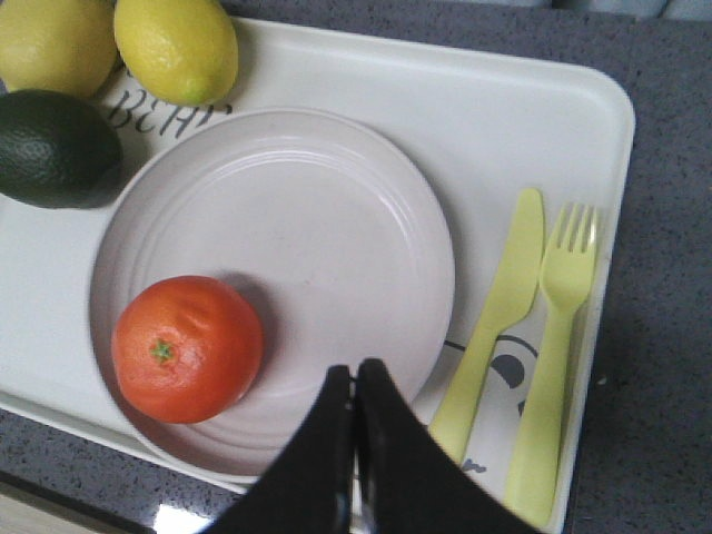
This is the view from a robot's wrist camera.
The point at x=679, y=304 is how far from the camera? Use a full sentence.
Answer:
Along the camera's viewing axis, the point at x=679, y=304 is 28.0 cm out.
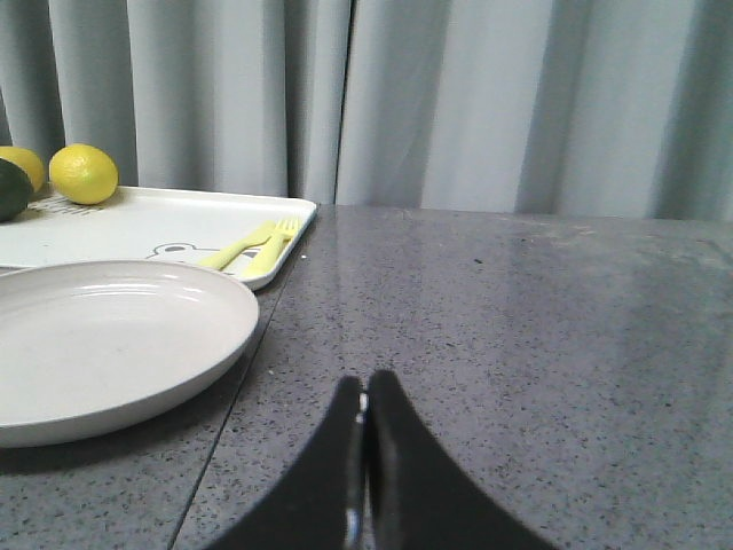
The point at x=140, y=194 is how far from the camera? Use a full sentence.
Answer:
Along the camera's viewing axis, the point at x=140, y=194 is 68.0 cm out.
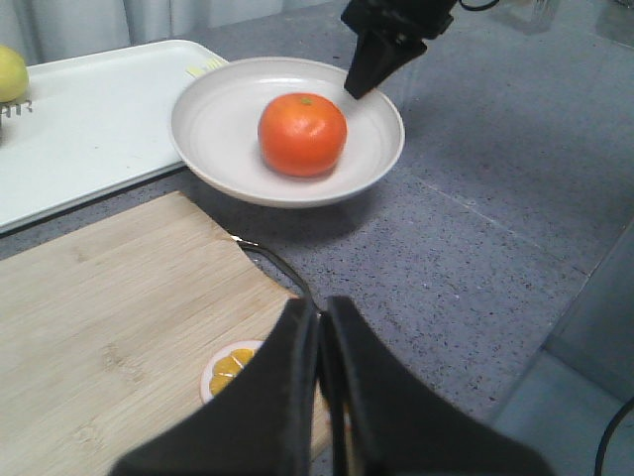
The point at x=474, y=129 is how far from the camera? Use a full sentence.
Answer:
Along the camera's viewing axis, the point at x=474, y=129 is 59.0 cm out.
